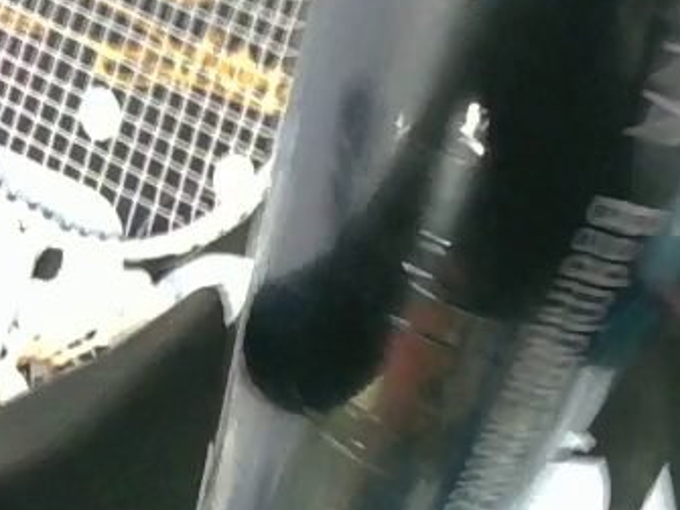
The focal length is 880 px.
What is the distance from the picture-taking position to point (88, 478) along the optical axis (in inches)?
3.76

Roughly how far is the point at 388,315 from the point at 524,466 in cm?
3.4

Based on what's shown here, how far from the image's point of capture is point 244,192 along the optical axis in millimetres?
312

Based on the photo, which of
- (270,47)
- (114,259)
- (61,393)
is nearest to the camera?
(61,393)

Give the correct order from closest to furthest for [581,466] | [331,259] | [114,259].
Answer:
[331,259] → [581,466] → [114,259]

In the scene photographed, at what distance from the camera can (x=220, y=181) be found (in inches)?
12.61

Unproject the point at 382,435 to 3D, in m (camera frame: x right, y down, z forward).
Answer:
(0.007, 0.027, 0.132)

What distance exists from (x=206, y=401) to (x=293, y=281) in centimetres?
2.5

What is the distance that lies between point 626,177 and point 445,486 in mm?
56

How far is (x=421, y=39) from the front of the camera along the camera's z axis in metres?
0.105

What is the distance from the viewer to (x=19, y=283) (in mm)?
363

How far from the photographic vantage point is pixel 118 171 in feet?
1.120

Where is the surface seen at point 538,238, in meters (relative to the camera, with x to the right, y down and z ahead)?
(0.026, -0.002, 0.111)

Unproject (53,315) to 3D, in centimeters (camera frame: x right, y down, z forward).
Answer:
(-10.9, 2.3, 35.6)

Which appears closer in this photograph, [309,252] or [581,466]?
[309,252]

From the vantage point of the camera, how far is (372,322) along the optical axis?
0.124m

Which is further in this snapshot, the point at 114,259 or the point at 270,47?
the point at 114,259

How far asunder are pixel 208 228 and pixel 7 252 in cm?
9.9

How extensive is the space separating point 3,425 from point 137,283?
24.7 centimetres

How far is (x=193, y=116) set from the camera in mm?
325

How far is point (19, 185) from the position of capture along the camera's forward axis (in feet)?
1.178

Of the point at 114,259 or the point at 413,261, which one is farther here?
the point at 114,259

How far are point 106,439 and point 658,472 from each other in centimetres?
20.1
